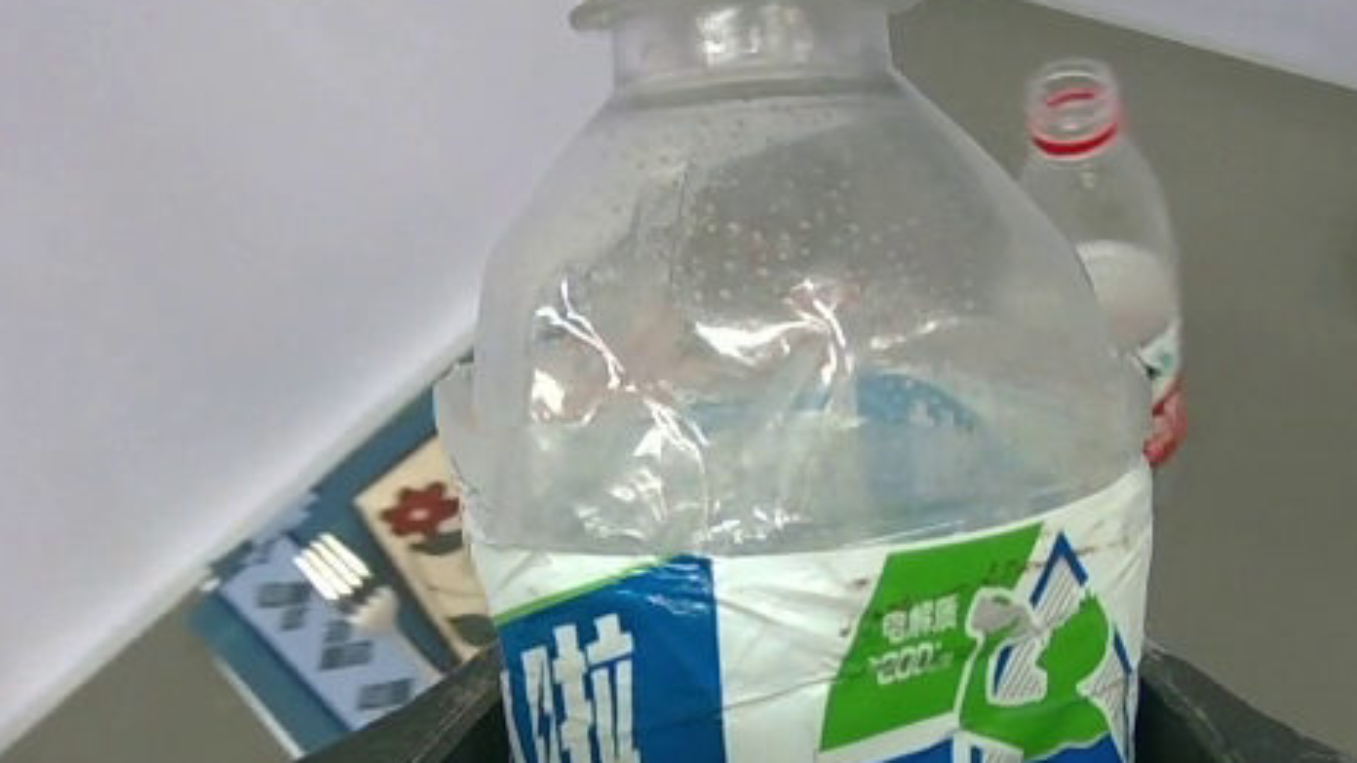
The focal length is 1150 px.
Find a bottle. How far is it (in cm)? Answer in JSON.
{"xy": [802, 480], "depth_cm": 8.5}
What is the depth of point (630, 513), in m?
0.086
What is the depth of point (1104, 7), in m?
0.818
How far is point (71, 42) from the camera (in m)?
0.535
